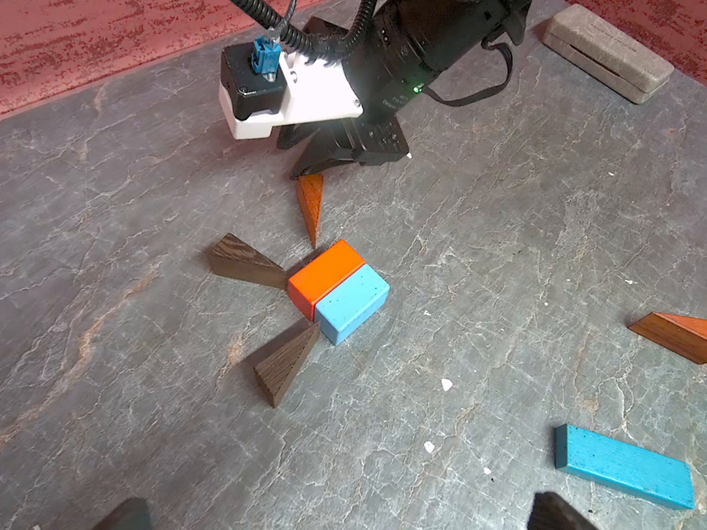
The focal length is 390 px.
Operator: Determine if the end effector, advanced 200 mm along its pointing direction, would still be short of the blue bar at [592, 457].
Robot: No.
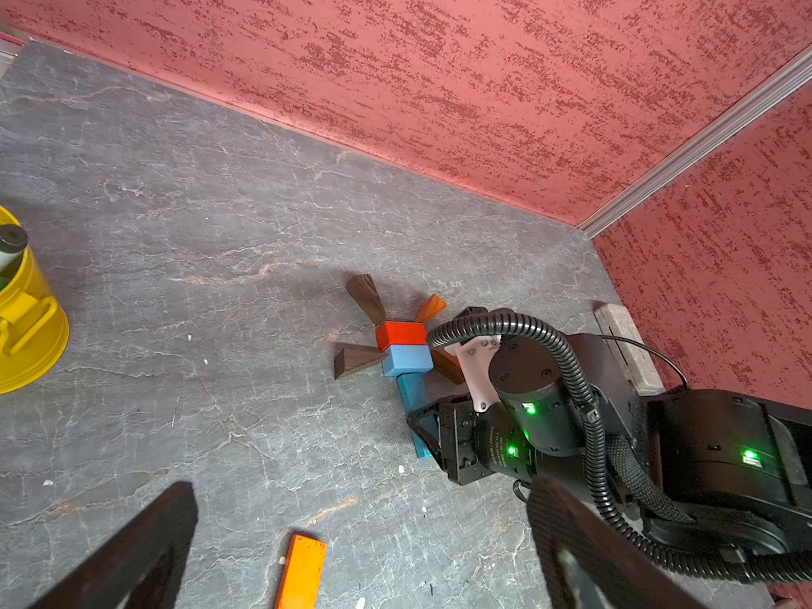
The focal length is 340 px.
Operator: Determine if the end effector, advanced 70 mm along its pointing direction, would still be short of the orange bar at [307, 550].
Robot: Yes.
